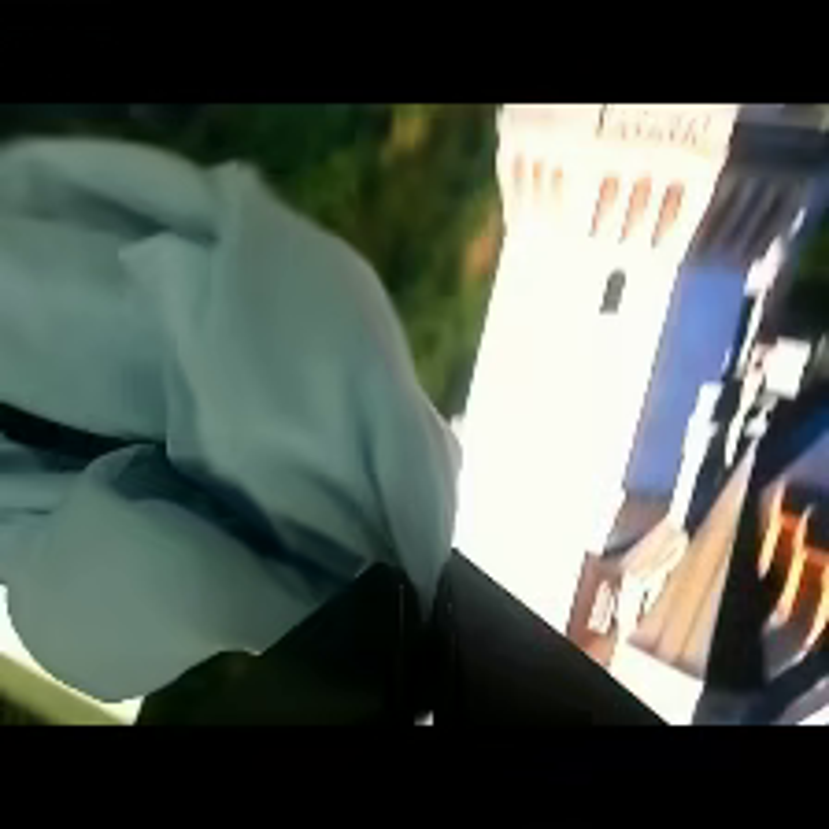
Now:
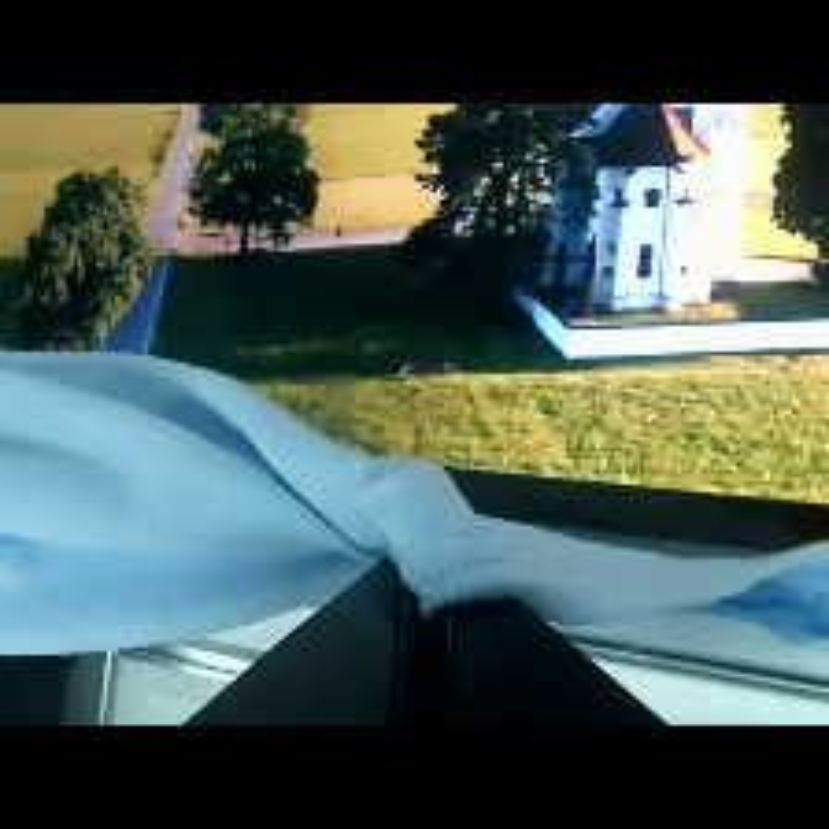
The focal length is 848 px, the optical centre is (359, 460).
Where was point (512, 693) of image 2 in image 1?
on the gripper
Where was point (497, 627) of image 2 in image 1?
on the gripper
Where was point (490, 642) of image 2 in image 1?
on the gripper
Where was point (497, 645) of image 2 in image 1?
on the gripper
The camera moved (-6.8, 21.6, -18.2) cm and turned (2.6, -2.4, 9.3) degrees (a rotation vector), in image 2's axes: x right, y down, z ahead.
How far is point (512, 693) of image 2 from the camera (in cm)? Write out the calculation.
Same point in image 1: it moves with the camera, so can't triangulate
Estimated depth ≈ 11.3 cm
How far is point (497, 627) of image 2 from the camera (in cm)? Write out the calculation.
Same point in image 1: it moves with the camera, so can't triangulate
Estimated depth ≈ 13.3 cm
